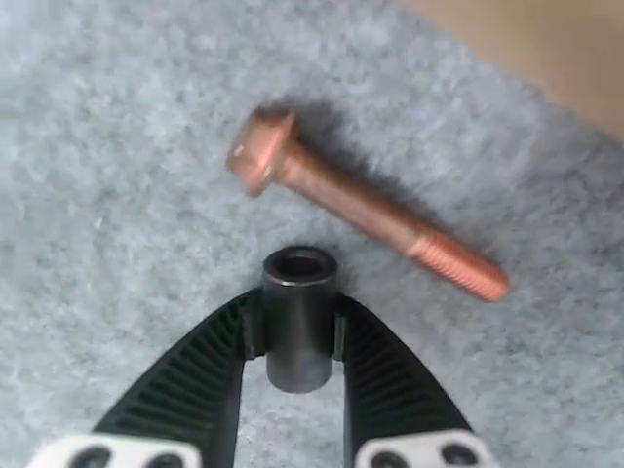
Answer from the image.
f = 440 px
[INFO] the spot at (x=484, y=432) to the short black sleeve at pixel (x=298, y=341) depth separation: 3.3 centimetres.
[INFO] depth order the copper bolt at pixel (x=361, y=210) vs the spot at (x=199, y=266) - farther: The spot at (x=199, y=266).
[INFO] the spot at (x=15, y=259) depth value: 11.4 centimetres.
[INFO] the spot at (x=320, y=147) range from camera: 9.7 centimetres.
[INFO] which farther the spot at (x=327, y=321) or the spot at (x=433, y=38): The spot at (x=327, y=321).
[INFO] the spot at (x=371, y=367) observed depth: 9.6 centimetres.
